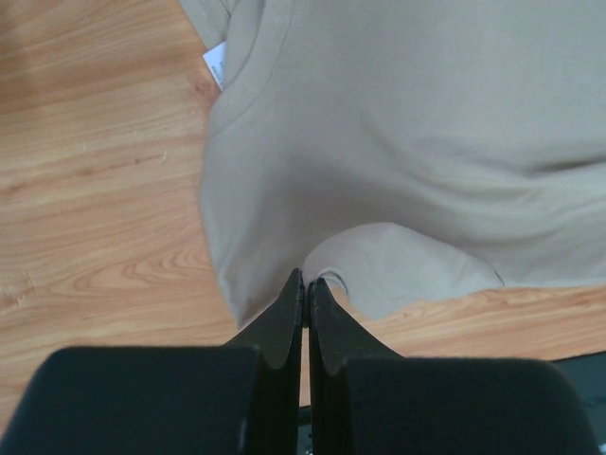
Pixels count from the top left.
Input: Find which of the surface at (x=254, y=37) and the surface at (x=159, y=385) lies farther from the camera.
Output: The surface at (x=254, y=37)
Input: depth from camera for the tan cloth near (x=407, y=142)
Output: 25.9 cm
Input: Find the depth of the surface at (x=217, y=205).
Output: 27.2 cm
